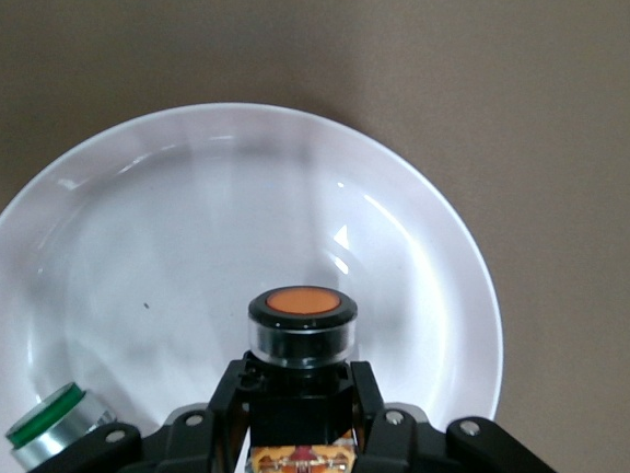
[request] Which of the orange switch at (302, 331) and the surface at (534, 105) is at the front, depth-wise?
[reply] the orange switch at (302, 331)
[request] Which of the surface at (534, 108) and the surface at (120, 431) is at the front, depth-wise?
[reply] the surface at (120, 431)
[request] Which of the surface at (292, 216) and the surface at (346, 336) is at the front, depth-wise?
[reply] the surface at (346, 336)
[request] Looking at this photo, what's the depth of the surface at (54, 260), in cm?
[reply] 14.7 cm
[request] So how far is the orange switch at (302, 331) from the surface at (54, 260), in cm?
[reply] 9.1 cm
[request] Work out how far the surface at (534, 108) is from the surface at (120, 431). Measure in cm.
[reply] 17.0 cm
